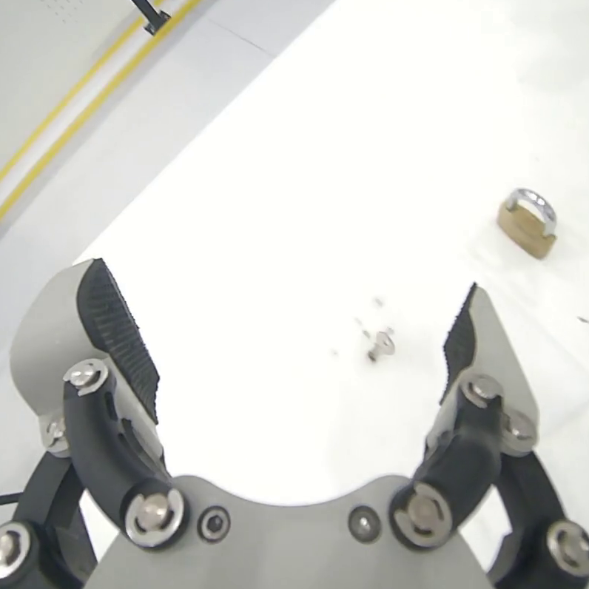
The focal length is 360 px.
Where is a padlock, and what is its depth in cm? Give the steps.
Location: (525, 223)
Endpoints: (505, 200), (554, 241)
Span in the image = √((554 − 505)² + (241 − 200)²) = 64 px
Physical span ≈ 4.4 cm
Depth = focal length × physical span ÷ span in the image = 360 × 4.4 ÷ 64 = 24.8 cm
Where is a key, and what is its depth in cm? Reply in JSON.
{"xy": [379, 347], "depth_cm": 29.4}
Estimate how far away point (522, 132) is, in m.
0.30
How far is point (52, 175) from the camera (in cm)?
171.6
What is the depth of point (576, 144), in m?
0.28
